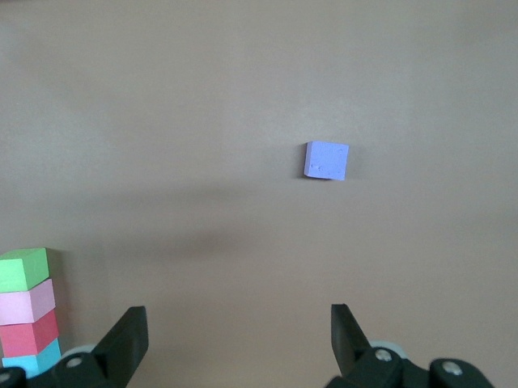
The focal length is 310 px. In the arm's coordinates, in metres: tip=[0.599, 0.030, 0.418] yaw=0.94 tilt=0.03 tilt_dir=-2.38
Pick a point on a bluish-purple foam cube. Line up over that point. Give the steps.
Bluish-purple foam cube: pixel (326, 158)
Spot straight below the gripper: (259, 202)
Error right in the picture ≈ 0.111 m
Error up in the picture ≈ 0.080 m
Picture right, in the arm's axes = (cos(yaw), sin(yaw)) = (cos(0.94), sin(0.94)) = (0.590, 0.808)
Picture up, in the arm's axes = (-sin(yaw), cos(yaw)) = (-0.808, 0.590)
Move = error right × picture right + error up × picture up = 0.111 × (0.590, 0.808) + 0.080 × (-0.808, 0.590) = (0.001, 0.137) m
Target = tip + move = (0.599, 0.030) + (0.001, 0.137) = (0.600, 0.167) m
Length of the move = √(0.001² + 0.137²) = 0.137 m
Lined up already (within 0.02 m)? 0.137 ≥ 0.02, so no
